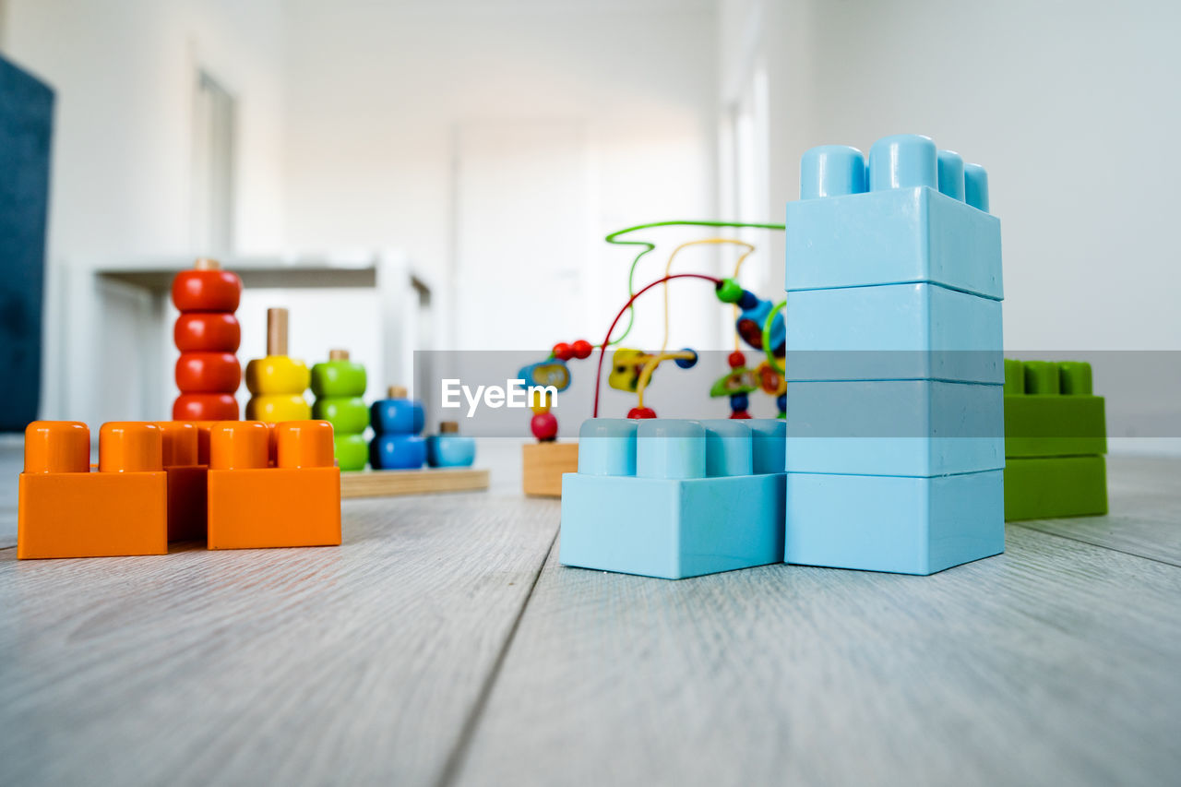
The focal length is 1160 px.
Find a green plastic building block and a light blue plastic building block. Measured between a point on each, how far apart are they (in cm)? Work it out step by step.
Green plastic building block: pixel (1053, 441), depth ≈ 60.8 cm
Light blue plastic building block: pixel (674, 496), depth ≈ 43.5 cm
Offset in the image plane ≈ 21.2 cm
Depth offset = 60.8 - 43.5 = 17.3 cm
Distance = sqrt(offset in the image plane^2 + depth offset^2) = sqrt(21.2^2 + 17.3^2) = 27.4 cm
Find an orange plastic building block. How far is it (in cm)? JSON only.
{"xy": [91, 495], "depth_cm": 48.6}
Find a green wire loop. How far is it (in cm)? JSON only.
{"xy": [650, 247], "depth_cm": 71.3}
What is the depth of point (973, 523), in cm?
47.4
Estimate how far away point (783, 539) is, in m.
0.480
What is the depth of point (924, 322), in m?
0.444
